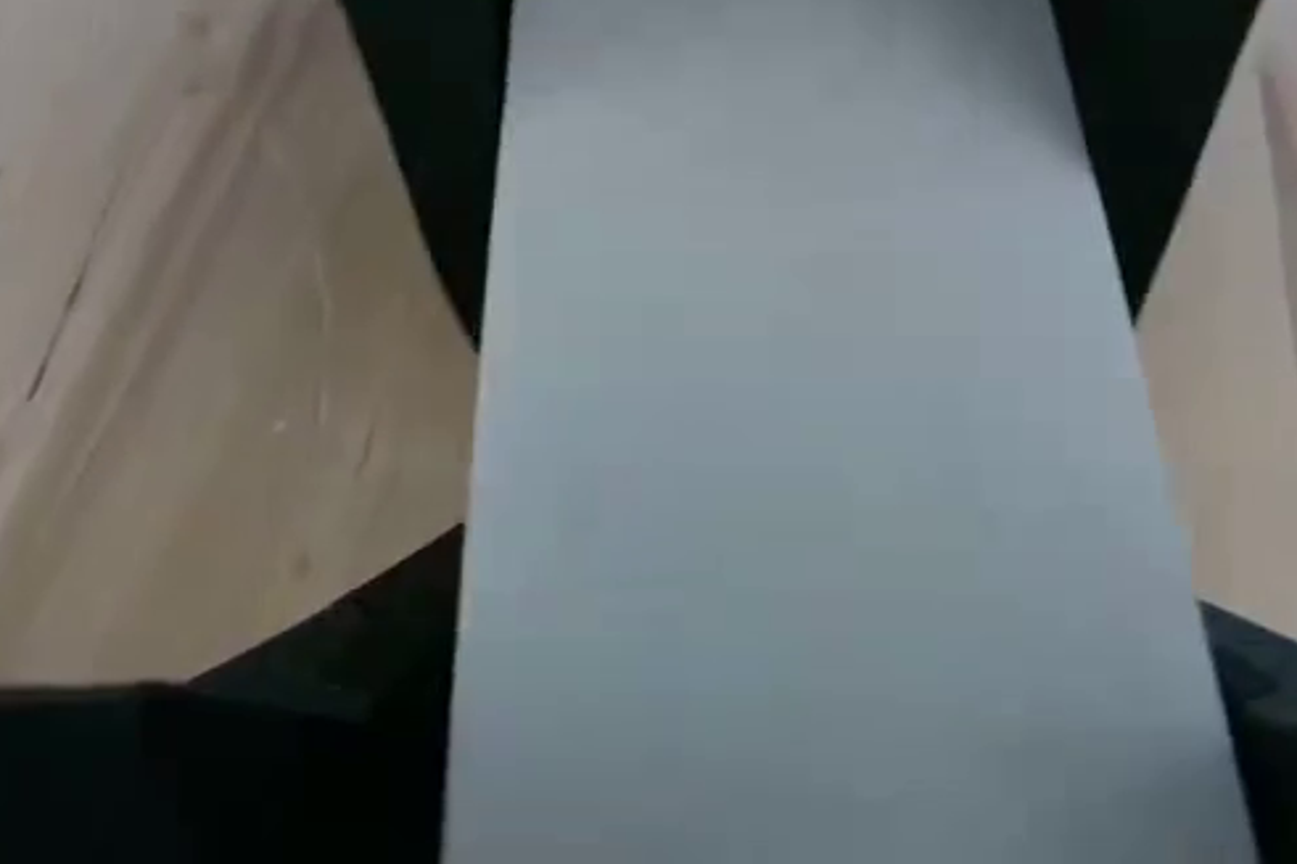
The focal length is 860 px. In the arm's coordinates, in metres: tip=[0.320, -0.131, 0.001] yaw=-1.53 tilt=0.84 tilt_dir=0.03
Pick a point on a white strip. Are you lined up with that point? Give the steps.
White strip: pixel (833, 648)
Going straight down, the gripper lands at: (728, 549)
Gap right in the picture ≈ 0.003 m
Gap up in the picture ≈ -0.021 m
Picture right, in the arm's axes = (cos(yaw), sin(yaw)) = (cos(-1.53), sin(-1.53)) = (0.041, -0.999)
Picture up, in the arm's axes = (-sin(yaw), cos(yaw)) = (0.999, 0.041)
Move = gap right * picture right + gap up * picture up = 0.003 * (0.041, -0.999) + (-0.021) * (0.999, 0.041) = (-0.021, -0.004) m
Target = tip + move = (0.320, -0.131) + (-0.021, -0.004) = (0.299, -0.135) m
Distance to move = sqrt((-0.021)^2 + (-0.004)^2) = 0.021 m
Lined up (within 0.02 m)? 0.021 >= 0.02, so no
